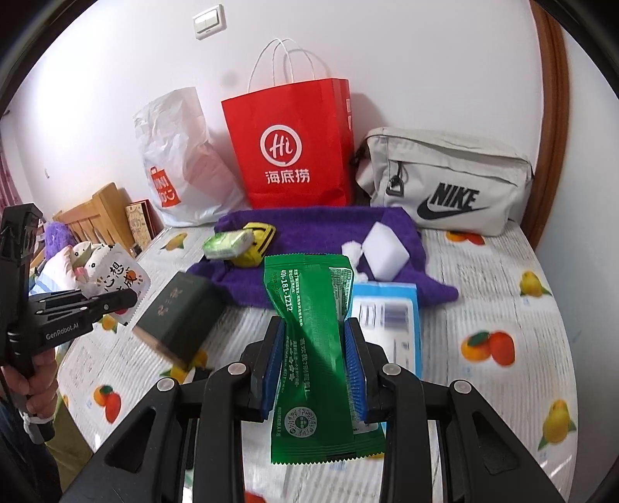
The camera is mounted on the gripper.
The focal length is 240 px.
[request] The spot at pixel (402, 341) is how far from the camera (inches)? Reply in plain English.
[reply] 8.0 in from the camera.
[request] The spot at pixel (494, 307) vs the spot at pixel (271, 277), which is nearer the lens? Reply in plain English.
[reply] The spot at pixel (271, 277) is nearer the lens.
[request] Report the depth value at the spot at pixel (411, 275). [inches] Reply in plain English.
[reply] The camera is 11.6 in from the spot at pixel (411, 275).
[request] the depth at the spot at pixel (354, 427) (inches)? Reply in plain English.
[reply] It's roughly 3.2 in from the lens.
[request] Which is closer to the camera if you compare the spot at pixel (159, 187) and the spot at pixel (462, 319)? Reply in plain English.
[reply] The spot at pixel (462, 319) is in front.
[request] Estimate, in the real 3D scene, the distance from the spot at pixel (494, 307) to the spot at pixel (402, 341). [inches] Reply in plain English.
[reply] I'd say 7.4 in.
